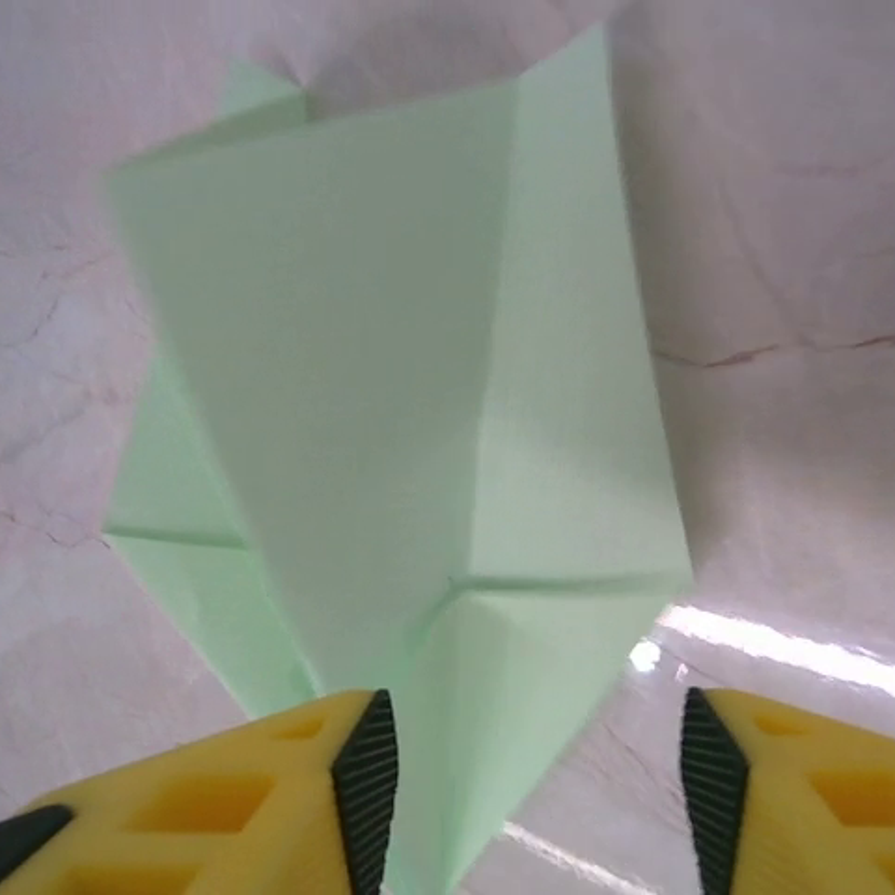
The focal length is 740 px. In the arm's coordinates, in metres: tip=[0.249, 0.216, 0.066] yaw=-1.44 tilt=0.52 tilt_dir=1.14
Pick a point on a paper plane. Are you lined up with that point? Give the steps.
Paper plane: at (403, 373)
Where the gripper would land: (658, 583)
Error right in the picture ~ -0.043 m
Error up in the picture ~ 0.041 m
Picture right, in the arm's axes = (cos(yaw), sin(yaw)) = (cos(-1.44), sin(-1.44)) = (0.130, -0.991)
Picture up, in the arm's axes = (-sin(yaw), cos(yaw)) = (0.991, 0.130)
Move = error right * picture right + error up * picture up = -0.043 * (0.130, -0.991) + 0.041 * (0.991, 0.130) = (0.035, 0.048) m
New position = tip + move = (0.249, 0.216) + (0.035, 0.048) = (0.284, 0.264) m
Length of the move = sqrt(0.035**2 + 0.048**2) = 0.059 m
Lined up (within 0.02 m)? 0.059 >= 0.02, so no
